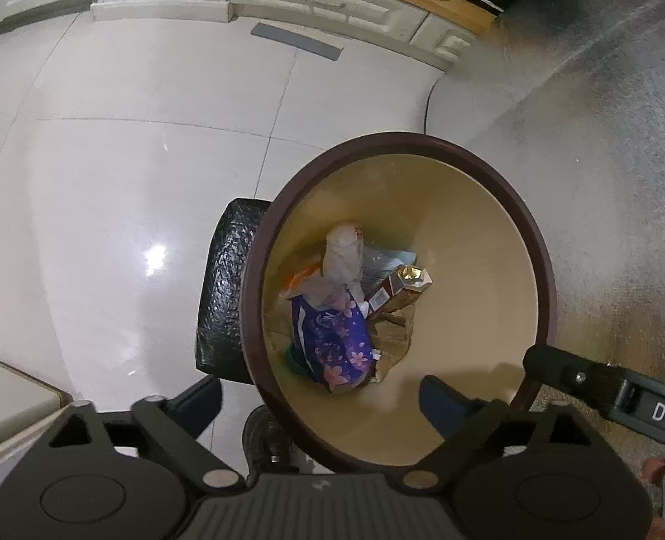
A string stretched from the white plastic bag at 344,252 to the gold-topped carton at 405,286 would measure 8.4 centimeters.
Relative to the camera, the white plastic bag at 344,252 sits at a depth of 38.1 centimeters.
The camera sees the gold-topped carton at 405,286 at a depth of 39.6 centimeters.
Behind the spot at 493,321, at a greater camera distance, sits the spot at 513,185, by 13.6 centimeters.
